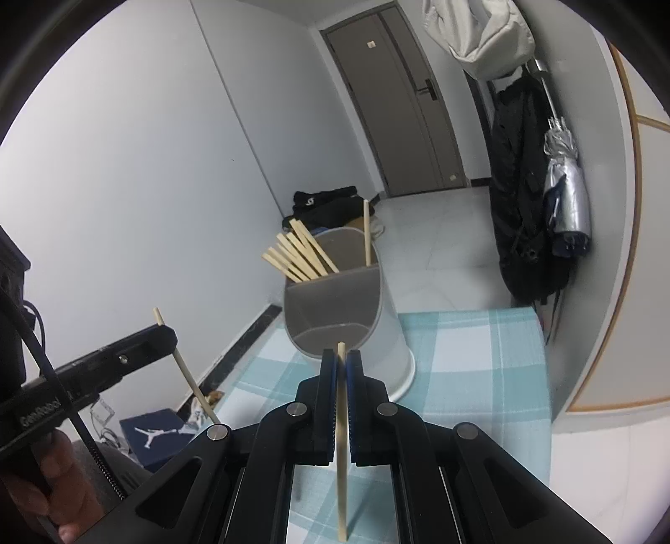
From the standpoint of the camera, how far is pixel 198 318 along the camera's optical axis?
1024mm

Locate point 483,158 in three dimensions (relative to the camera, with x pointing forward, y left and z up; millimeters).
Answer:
(1897, -1307, 1223)

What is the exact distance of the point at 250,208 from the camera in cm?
126.6

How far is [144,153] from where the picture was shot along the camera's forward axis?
73.6 centimetres

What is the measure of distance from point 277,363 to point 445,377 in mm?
261

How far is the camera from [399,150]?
2251 mm

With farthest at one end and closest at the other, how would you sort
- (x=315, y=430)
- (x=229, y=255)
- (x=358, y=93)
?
1. (x=358, y=93)
2. (x=229, y=255)
3. (x=315, y=430)

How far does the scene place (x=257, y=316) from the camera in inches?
51.28

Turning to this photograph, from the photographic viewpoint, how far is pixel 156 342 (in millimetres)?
122

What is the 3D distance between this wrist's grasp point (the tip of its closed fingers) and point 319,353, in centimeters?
11.4

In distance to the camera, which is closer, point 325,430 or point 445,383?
point 325,430

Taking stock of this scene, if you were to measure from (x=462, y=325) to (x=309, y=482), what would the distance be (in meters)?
0.279

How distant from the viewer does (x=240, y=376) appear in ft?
1.306

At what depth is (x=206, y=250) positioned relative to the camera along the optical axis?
3.468 feet

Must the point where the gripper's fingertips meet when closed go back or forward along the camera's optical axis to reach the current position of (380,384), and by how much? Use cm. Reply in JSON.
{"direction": "back", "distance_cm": 3.3}

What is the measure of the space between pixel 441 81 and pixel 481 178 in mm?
1000

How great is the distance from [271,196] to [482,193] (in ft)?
5.650

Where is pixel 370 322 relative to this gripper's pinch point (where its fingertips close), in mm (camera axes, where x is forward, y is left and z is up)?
(138, -29, 3)

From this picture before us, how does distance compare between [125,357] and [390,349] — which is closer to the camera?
[125,357]

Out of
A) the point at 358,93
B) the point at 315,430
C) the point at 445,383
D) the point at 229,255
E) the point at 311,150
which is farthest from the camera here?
the point at 358,93

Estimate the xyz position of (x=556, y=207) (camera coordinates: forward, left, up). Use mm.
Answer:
(273, -322, 125)

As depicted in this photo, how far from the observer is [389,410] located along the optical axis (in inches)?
3.01

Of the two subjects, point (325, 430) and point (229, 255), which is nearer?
point (325, 430)

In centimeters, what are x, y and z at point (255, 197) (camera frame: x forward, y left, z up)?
(128.9, 47.4, 50.9)

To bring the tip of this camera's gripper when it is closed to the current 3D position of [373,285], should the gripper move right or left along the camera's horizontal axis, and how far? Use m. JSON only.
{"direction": "right", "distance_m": 0.029}

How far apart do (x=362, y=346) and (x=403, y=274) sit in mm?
1137

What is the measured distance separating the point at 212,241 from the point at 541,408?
4.137ft
